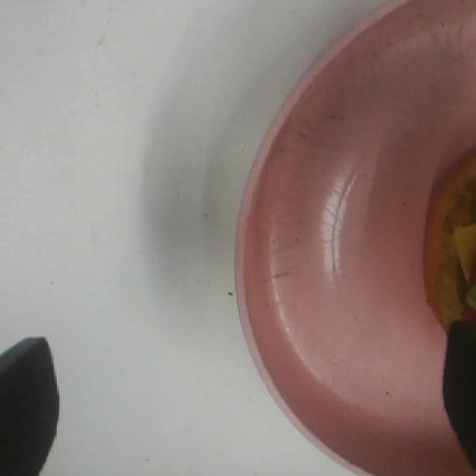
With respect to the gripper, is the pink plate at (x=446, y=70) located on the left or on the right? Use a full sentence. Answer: In the photo, the pink plate is found to the right of the gripper.
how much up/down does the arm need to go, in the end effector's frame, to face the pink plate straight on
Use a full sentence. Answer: In the end effector frame, the vertical misalignment between the approach axis and the pink plate is 5.6cm up.
